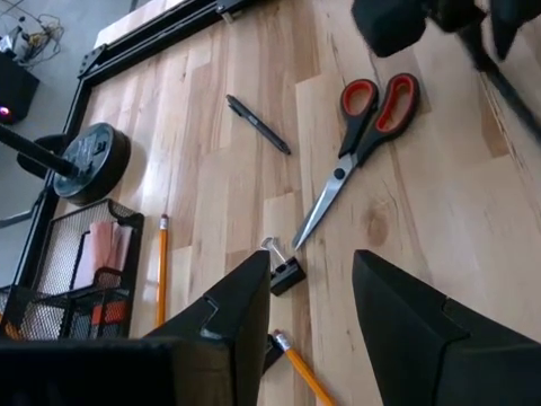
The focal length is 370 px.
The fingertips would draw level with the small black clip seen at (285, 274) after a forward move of seven inches.
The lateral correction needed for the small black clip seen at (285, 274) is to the left.
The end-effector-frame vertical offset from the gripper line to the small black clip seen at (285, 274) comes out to four inches down.
